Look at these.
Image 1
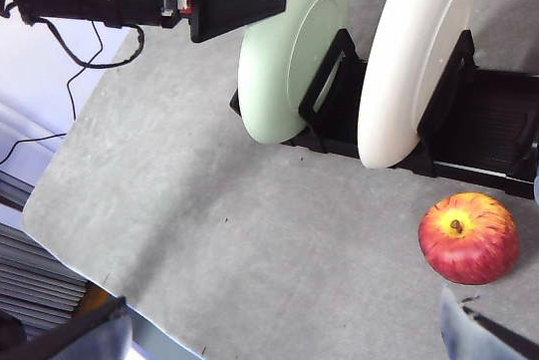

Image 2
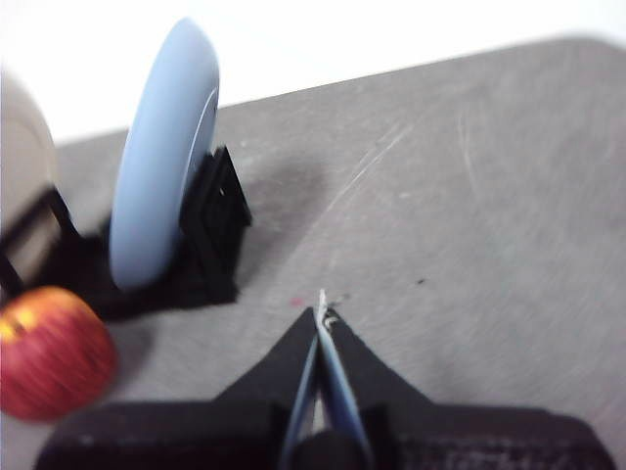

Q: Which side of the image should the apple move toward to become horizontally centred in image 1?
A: left
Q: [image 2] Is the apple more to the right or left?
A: left
